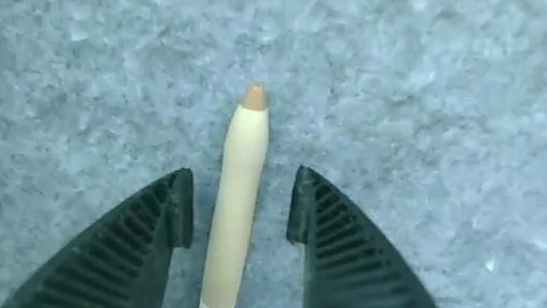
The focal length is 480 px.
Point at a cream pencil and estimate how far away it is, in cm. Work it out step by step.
Position in the image: (236, 178)
Edge pixels: (213, 214), (253, 221)
Size in pixels = √((253 - 213)² + (221 - 214)²) = 41 px
True size ≈ 1.1 cm
Depth = focal length × true size / size in pixels = 480 × 1.1 / 41 = 12.9 cm
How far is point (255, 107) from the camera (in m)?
0.12
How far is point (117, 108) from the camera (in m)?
0.13
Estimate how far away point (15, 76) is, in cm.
12.5
